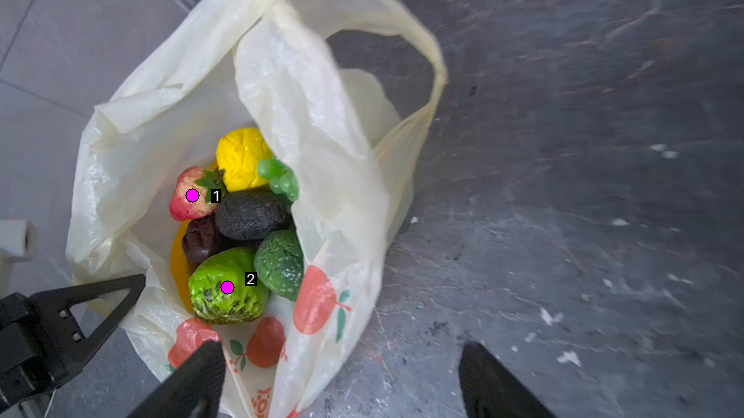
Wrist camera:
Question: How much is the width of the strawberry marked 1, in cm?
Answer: 4.6

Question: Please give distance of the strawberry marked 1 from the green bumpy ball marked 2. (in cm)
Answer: 10.1

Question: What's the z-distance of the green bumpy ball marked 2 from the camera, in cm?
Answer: 26.5

